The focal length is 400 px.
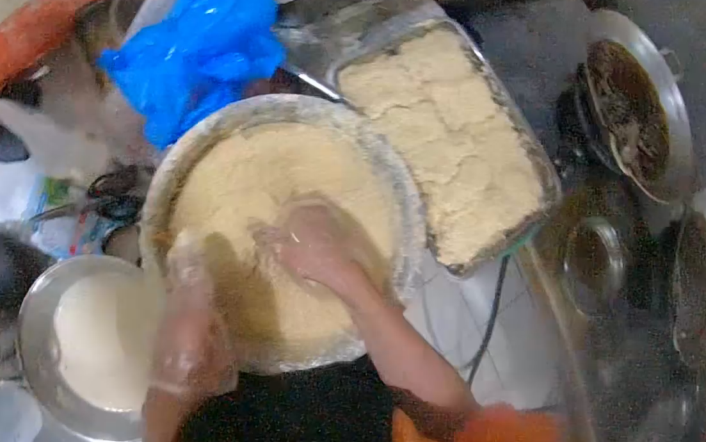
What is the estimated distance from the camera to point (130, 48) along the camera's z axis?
0.412m

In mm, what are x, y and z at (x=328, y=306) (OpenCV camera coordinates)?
(-30, 110, 503)

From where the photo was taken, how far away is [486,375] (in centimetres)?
157.5

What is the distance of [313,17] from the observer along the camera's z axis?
619 millimetres

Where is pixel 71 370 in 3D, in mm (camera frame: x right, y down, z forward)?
(-419, 226, 454)

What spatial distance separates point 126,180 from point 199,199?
14.2 centimetres

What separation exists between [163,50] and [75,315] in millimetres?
399

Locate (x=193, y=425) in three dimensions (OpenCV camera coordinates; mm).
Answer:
(-140, 187, 305)

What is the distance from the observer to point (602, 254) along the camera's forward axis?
35.24 inches

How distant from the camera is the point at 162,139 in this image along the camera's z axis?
43.9 centimetres

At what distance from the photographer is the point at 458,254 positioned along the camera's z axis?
22.88 inches

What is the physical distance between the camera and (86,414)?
1.412ft

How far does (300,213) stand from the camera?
461mm

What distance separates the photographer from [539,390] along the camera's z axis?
155.1 centimetres

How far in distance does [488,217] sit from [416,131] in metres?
0.166
